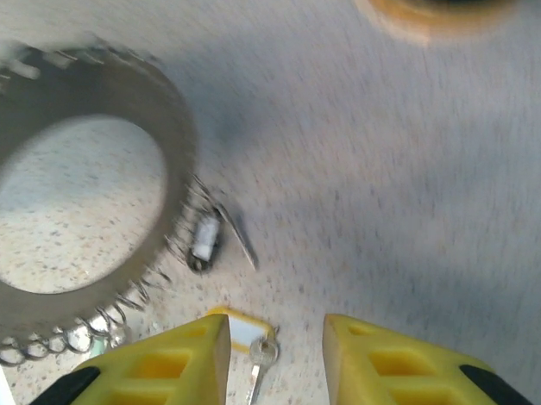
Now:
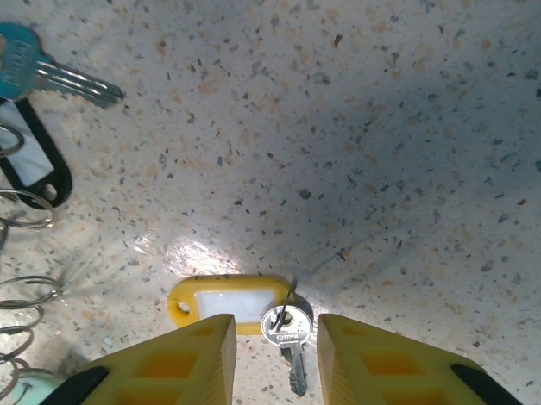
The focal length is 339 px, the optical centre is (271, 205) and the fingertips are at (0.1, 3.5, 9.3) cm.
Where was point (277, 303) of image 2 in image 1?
[263, 338]
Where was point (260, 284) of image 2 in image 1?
[260, 324]
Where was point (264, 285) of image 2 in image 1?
[262, 325]
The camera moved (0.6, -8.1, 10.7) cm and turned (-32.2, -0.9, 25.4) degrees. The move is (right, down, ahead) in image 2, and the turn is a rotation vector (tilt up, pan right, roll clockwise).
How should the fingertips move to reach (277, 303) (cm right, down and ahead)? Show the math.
In image 1: (263, 338)
Lens distortion: small
With the camera's turn undone = (263, 338) rotated by (32.2, 0.9, -25.4) degrees = (282, 136)
Disparity in y = 136 - 303 = -167 px
Pixels from centre = 136 - 205 = -69 px
Depth = (focal length * move down - pixels from centre * move ahead) / disparity = (339 * (-8.1) - (-69) * 10.7) / (-167) = (-2745.9 - (-738.3)) / (-167) = -2007.6 / (-167) = 12.0 cm
Right of the camera = (x - centre x) * depth / focal length = (277 - 271) * 12.0 / 339 = 0.2 cm
Down from the camera = (y - centre y) * depth / focal length = (303 - 205) * 12.0 / 339 = 3.5 cm
Offset = (right, down, depth) - fingertips = (0.2, 3.5, 12.0) - (0.1, 3.5, 9.3) = (0.1, 0.0, 2.7) cm
Would closing now pinch that exact spot? no
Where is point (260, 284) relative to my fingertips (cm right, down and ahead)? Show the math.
In image 1: (260, 324)
Lens distortion: small
With the camera's turn undone = (260, 324) rotated by (32.2, 0.9, -25.4) degrees = (274, 126)
Disparity in y = 126 - 284 = -158 px
Pixels from centre = 126 - 205 = -79 px
Depth = (focal length * move down - pixels from centre * move ahead) / disparity = (339 * (-8.1) - (-79) * 10.7) / (-158) = (-2745.9 - (-845.3)) / (-158) = -1900.6 / (-158) = 12.0 cm
Right of the camera = (x - centre x) * depth / focal length = (260 - 271) * 12.0 / 339 = -0.4 cm
Down from the camera = (y - centre y) * depth / focal length = (284 - 205) * 12.0 / 339 = 2.8 cm
Offset = (right, down, depth) - fingertips = (-0.4, 2.8, 12.0) - (0.1, 3.5, 9.3) = (-0.5, -0.7, 2.7) cm
Would closing now pinch that exact spot? no
